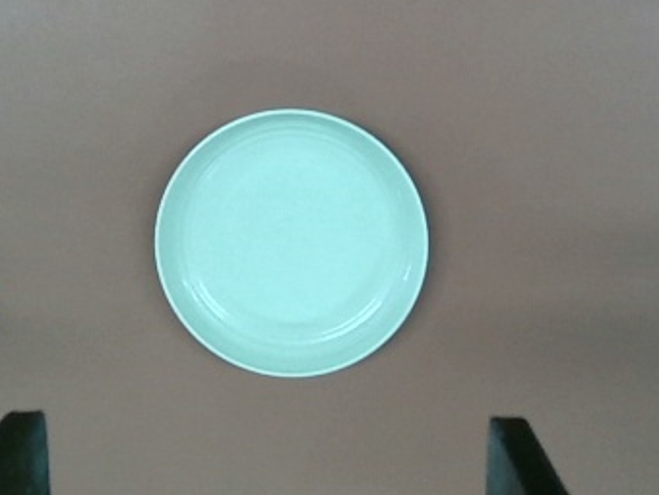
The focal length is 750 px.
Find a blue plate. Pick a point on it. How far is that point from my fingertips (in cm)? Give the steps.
Where the fingertips would meet: at (275, 433), depth ≈ 16.4 cm
Blue plate: at (291, 224), depth ≈ 56.1 cm
Forward = object depth − fingertip depth = 56.1 − 16.4 = 39.7 cm
Right of the fingertips ≈ -1.4 cm
Down from the fingertips ≈ -1.2 cm
Total distance = √(forward² + right² + down²) = √(39.7² + (-1.4)² + (-1.2)²) = 39.7 cm
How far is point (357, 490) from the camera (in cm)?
59.2
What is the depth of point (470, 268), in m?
0.566
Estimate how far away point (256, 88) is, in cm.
55.7
